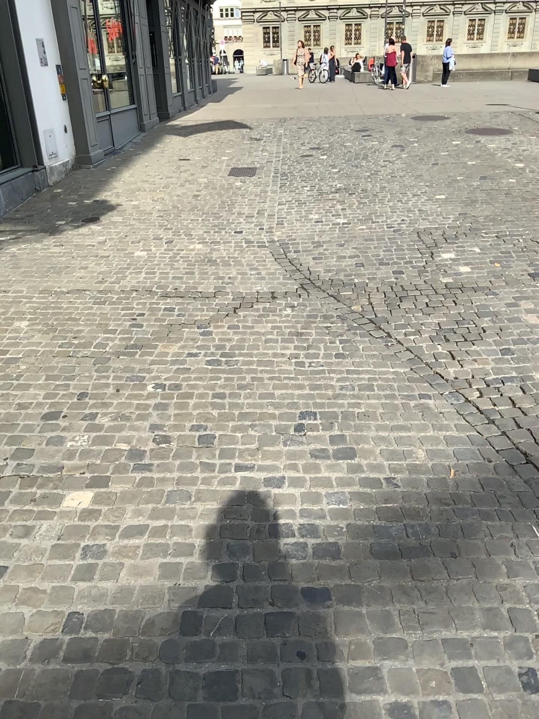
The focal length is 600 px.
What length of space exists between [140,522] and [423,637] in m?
1.05

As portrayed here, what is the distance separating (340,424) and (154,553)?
1.10m

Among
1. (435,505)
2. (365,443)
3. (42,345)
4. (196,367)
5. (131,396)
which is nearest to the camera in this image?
(435,505)

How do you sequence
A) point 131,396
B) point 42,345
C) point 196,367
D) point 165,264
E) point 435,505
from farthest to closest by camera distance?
point 165,264
point 42,345
point 196,367
point 131,396
point 435,505

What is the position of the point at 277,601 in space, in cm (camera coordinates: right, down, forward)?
(3, 78, 188)

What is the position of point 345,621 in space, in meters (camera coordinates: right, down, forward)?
(0.23, 0.82, 1.81)

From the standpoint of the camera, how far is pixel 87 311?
3990 mm

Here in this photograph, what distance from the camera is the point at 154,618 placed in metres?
1.81

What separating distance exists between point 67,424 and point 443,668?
74.4 inches

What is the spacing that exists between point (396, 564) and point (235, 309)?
2.37 metres

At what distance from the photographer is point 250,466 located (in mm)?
2516

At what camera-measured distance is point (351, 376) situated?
3221 millimetres

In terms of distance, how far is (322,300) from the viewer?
13.7 feet

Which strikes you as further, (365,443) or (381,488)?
(365,443)

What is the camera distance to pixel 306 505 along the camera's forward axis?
230 cm

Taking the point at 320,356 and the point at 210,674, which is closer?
the point at 210,674

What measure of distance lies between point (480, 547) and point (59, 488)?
1.60 meters

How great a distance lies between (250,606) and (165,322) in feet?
7.54

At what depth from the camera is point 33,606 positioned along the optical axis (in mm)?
1849

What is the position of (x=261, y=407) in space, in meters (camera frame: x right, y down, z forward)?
(-0.04, 0.27, 2.94)

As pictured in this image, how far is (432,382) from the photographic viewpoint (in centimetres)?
315

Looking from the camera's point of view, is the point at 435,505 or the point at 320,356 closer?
the point at 435,505

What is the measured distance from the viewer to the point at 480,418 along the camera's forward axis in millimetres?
2844
